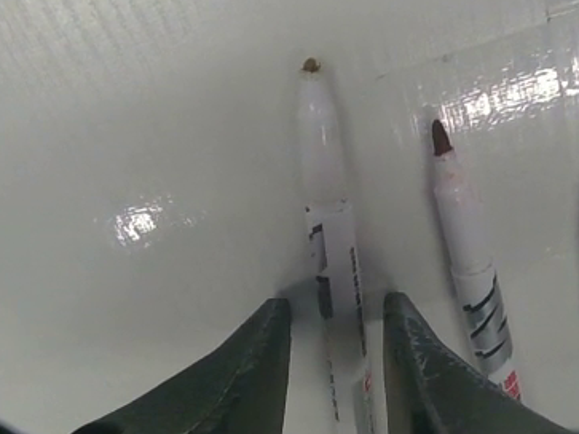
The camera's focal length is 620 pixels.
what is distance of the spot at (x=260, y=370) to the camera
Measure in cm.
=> 11 centimeters, roughly.
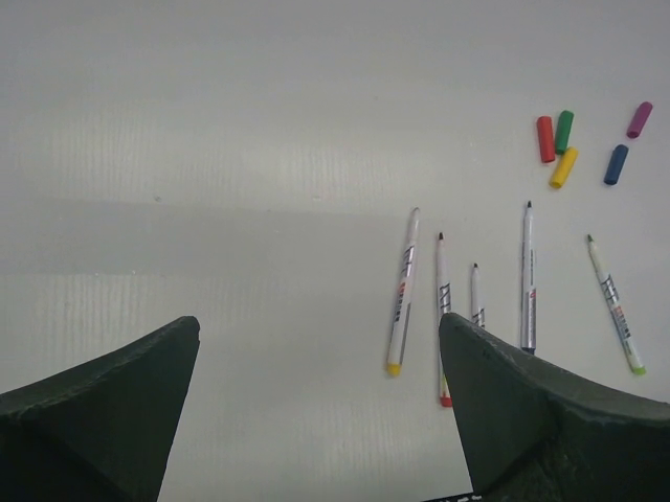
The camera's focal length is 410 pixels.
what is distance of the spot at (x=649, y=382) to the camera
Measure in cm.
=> 37 centimeters, roughly.
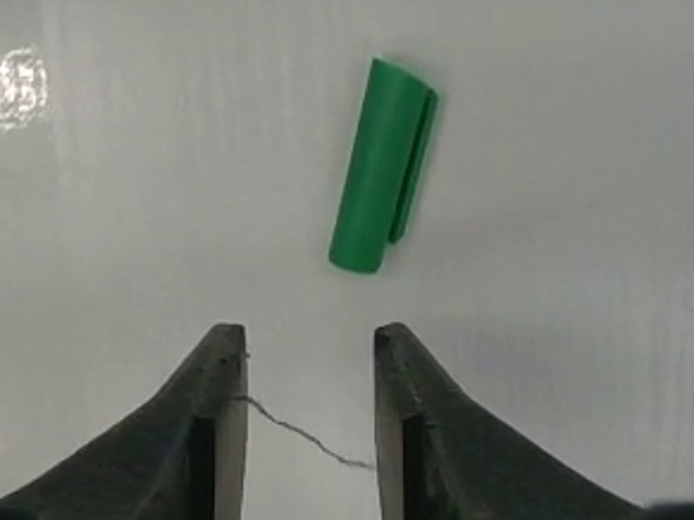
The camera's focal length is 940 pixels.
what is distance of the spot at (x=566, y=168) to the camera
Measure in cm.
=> 19 centimeters, roughly.
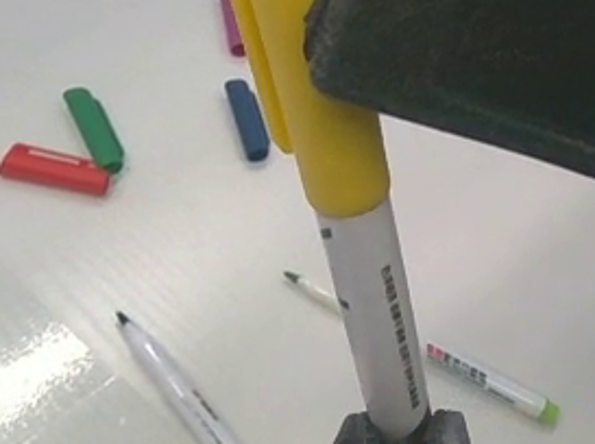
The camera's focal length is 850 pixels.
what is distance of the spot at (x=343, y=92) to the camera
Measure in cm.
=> 9 centimeters, roughly.
